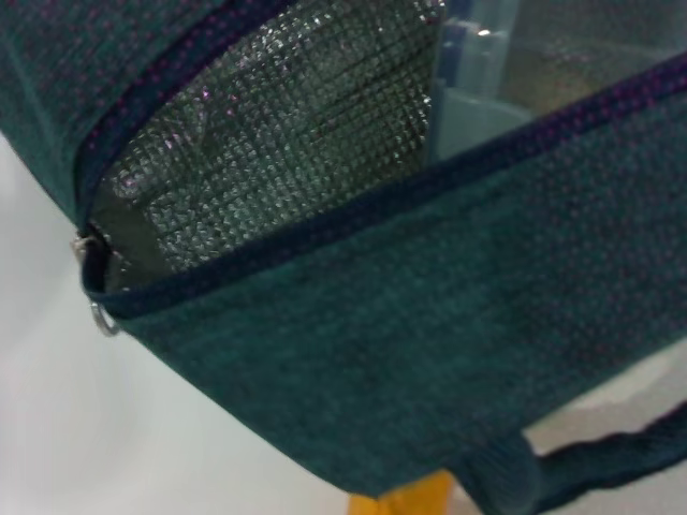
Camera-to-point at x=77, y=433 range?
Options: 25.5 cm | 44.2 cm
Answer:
25.5 cm
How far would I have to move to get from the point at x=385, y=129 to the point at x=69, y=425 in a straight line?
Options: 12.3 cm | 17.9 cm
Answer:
17.9 cm
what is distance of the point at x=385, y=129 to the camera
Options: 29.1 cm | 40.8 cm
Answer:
29.1 cm
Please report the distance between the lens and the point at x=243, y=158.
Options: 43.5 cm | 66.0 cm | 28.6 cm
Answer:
28.6 cm
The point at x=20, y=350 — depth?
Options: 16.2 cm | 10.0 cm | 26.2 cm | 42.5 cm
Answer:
26.2 cm
